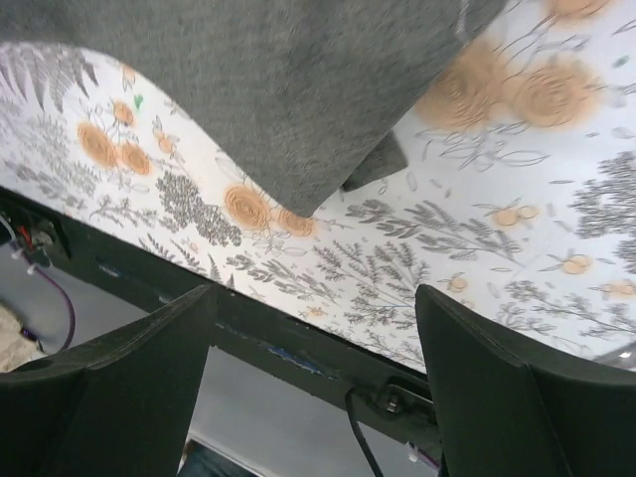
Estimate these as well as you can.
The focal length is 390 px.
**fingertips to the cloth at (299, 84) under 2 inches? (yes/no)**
no

